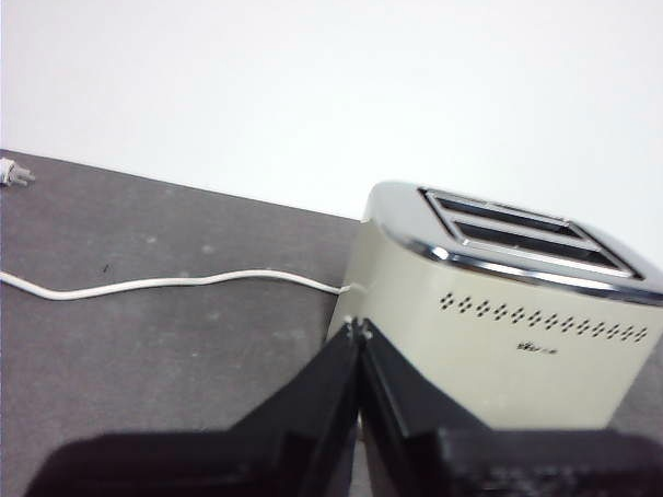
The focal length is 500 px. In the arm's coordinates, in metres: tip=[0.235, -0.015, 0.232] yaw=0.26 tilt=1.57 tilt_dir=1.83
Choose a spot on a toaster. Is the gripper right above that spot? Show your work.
Toaster: pixel (514, 322)
Where the gripper would land: below the image
Gap right in the image ≈ 0.134 m
Gap up in the image ≈ 0.188 m
Image right, in the arm's axes = (cos(yaw), sin(yaw)) = (cos(0.26), sin(0.26)) = (0.966, 0.257)
Image up, in the arm's axes = (-sin(yaw), cos(yaw)) = (-0.257, 0.966)
Move = gap right × image right + gap up × image up = 0.134 × (0.966, 0.257) + 0.188 × (-0.257, 0.966) = (0.081, 0.216) m
Goal = tip + move = (0.235, -0.015) + (0.081, 0.216) = (0.316, 0.201) m
Distance to move = √(0.081² + 0.216²) = 0.231 m
Lined up (within 0.02 m)? 0.231 ≥ 0.02, so no
